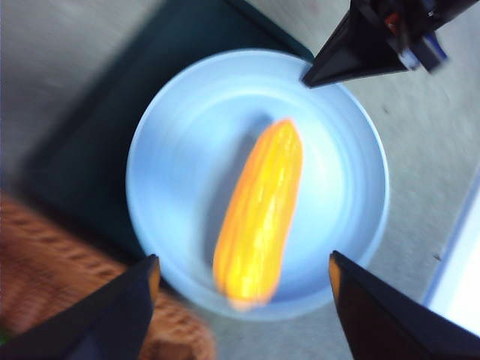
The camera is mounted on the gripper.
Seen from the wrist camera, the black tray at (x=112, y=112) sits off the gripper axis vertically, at 2.1 cm up.
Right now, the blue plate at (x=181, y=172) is 17.6 cm from the gripper tips.
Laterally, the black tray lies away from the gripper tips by 12.2 cm left.
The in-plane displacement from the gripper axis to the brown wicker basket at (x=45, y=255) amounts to 14.4 cm left and 6.5 cm down.
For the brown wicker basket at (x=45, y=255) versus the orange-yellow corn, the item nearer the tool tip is the orange-yellow corn.
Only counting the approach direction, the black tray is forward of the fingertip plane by 20.6 cm.
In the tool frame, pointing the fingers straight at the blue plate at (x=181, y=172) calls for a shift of 5.5 cm left and 2.3 cm down.
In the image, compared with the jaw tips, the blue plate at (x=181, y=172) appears higher.
